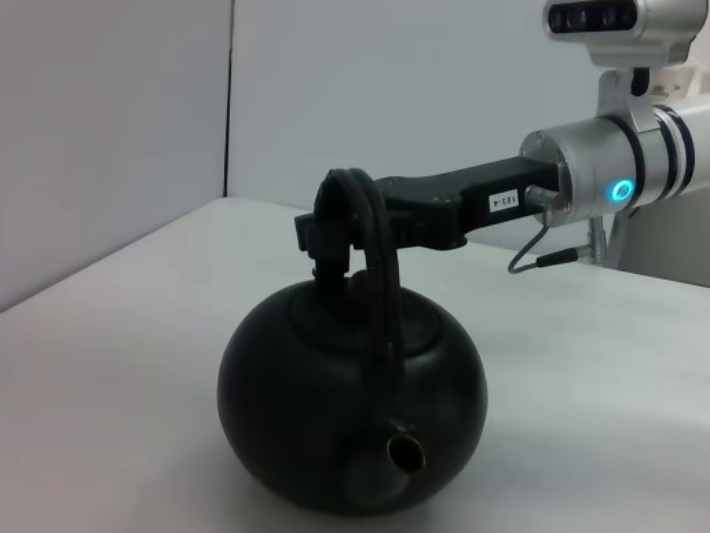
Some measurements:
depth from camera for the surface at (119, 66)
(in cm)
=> 67.2 cm
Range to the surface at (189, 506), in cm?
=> 41.5 cm
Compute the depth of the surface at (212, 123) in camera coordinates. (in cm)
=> 84.3 cm
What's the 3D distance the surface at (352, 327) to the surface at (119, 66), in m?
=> 0.387 m
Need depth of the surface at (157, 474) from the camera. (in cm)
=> 43.7 cm
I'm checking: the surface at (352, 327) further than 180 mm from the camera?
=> yes
